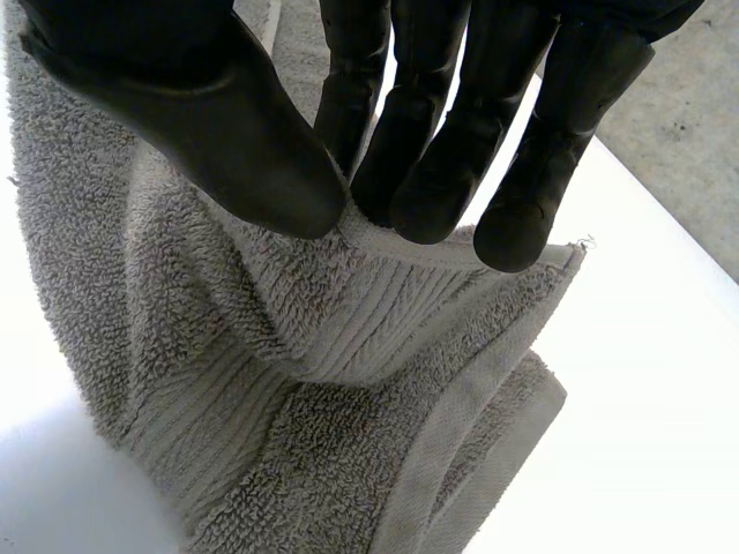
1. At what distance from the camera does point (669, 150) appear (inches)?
about 23.1 inches
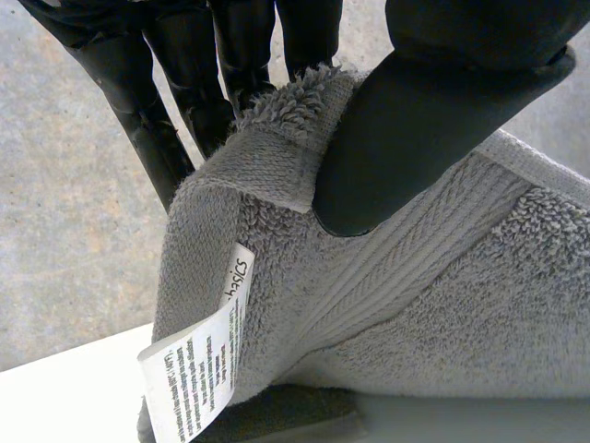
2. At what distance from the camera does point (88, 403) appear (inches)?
about 16.4 inches
